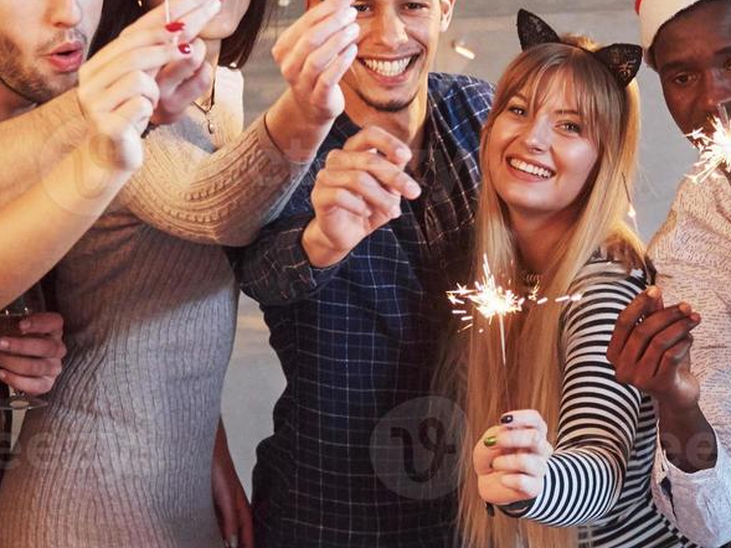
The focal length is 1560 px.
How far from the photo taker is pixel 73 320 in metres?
2.20

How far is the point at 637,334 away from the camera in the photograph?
1.87m

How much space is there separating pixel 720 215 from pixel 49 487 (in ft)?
3.33

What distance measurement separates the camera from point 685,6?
7.84ft

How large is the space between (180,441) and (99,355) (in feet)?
0.55

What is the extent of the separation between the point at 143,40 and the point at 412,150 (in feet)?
2.83

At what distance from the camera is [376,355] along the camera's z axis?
2.34 metres

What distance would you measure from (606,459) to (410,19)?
29.2 inches

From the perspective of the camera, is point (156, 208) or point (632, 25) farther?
point (632, 25)

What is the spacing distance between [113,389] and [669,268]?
31.8 inches

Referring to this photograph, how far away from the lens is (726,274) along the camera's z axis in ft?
7.20

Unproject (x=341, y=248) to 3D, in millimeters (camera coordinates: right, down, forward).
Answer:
(-29, -33, 2025)

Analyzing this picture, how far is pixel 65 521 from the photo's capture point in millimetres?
2135

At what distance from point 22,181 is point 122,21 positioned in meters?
0.57

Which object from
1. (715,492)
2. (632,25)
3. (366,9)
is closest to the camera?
(715,492)

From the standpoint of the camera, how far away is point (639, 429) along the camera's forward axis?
2.21m

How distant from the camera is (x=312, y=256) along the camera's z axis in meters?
2.06

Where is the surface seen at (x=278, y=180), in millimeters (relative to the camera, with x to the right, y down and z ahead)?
(-109, -119, 1986)

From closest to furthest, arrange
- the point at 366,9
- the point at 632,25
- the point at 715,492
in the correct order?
the point at 715,492
the point at 366,9
the point at 632,25

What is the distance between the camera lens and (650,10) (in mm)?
2454

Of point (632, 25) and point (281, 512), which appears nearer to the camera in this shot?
point (281, 512)

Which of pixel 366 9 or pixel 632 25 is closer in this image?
pixel 366 9

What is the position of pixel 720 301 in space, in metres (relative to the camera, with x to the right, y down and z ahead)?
(0.50, 0.04, 2.18)
